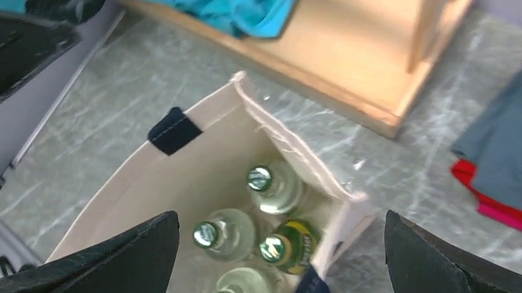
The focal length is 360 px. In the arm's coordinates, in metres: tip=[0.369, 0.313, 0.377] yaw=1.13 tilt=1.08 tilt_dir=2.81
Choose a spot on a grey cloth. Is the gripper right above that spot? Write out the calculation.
Grey cloth: pixel (519, 144)
Spot straight below the gripper: (344, 237)
Offset right in the image: about 0.215 m
Offset up in the image: about 0.107 m
Image right, in the arm's axes = (cos(yaw), sin(yaw)) = (cos(1.13), sin(1.13)) = (0.427, 0.904)
Image up, in the arm's axes = (-sin(yaw), cos(yaw)) = (-0.904, 0.427)
Move = offset right * image right + offset up * image up = 0.215 * (0.427, 0.904) + 0.107 * (-0.904, 0.427) = (-0.005, 0.240) m
New position = tip + move = (0.369, 0.313) + (-0.005, 0.240) = (0.364, 0.553) m
Distance to move = sqrt((-0.005)^2 + 0.240^2) = 0.240 m
Lined up (within 0.02 m)? 0.240 >= 0.02, so no
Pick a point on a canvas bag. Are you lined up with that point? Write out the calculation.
Canvas bag: pixel (192, 162)
Spot straight below the gripper: (344, 237)
Offset right in the image: about -0.126 m
Offset up in the image: about 0.066 m
Image right, in the arm's axes = (cos(yaw), sin(yaw)) = (cos(1.13), sin(1.13)) = (0.427, 0.904)
Image up, in the arm's axes = (-sin(yaw), cos(yaw)) = (-0.904, 0.427)
Move = offset right * image right + offset up * image up = -0.126 * (0.427, 0.904) + 0.066 * (-0.904, 0.427) = (-0.113, -0.086) m
New position = tip + move = (0.369, 0.313) + (-0.113, -0.086) = (0.256, 0.227) m
Distance to move = sqrt((-0.113)^2 + (-0.086)^2) = 0.142 m
Lined up (within 0.02 m)? 0.142 >= 0.02, so no
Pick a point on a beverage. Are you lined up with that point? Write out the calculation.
Beverage: pixel (227, 235)
Spot straight below the gripper: (344, 237)
Offset right in the image: about -0.114 m
Offset up in the image: about -0.001 m
Image right, in the arm's axes = (cos(yaw), sin(yaw)) = (cos(1.13), sin(1.13)) = (0.427, 0.904)
Image up, in the arm's axes = (-sin(yaw), cos(yaw)) = (-0.904, 0.427)
Move = offset right * image right + offset up * image up = -0.114 * (0.427, 0.904) + (-0.001) * (-0.904, 0.427) = (-0.048, -0.103) m
New position = tip + move = (0.369, 0.313) + (-0.048, -0.103) = (0.321, 0.210) m
Distance to move = sqrt((-0.048)^2 + (-0.103)^2) = 0.114 m
Lined up (within 0.02 m)? 0.114 >= 0.02, so no
